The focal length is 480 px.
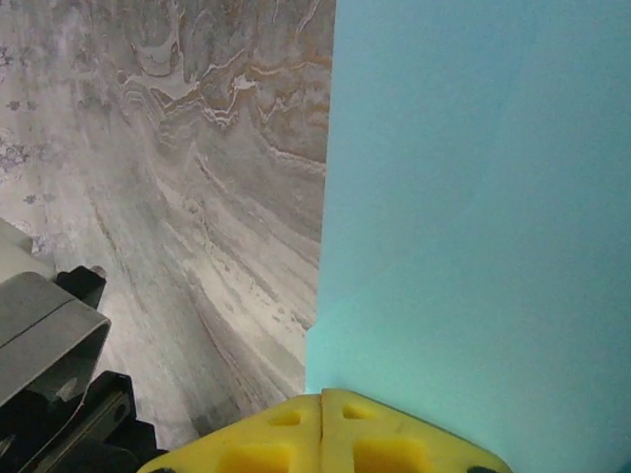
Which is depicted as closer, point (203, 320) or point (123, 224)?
point (203, 320)

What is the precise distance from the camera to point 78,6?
9.56 inches

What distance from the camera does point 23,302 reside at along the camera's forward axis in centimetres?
10.1

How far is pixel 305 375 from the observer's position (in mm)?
111

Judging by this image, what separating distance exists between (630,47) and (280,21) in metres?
0.066

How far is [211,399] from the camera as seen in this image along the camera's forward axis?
0.172 m

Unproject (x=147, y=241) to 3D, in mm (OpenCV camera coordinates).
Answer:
(-73, 2, 206)

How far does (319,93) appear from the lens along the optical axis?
0.088m

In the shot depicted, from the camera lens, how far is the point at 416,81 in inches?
2.66

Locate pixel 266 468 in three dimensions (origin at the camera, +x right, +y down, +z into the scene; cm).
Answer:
(-0.8, 3.6, 7.2)

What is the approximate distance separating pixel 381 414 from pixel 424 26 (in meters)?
0.061

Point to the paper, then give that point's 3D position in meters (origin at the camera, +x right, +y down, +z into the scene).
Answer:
(498, 212), at (0.023, -0.003, 0.061)

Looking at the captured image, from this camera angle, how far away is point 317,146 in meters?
0.091

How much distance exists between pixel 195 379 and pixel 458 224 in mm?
146

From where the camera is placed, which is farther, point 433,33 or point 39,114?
point 39,114

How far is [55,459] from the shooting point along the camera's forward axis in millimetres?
142

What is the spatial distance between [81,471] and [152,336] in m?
0.097

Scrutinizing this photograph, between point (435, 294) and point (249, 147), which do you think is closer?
point (435, 294)
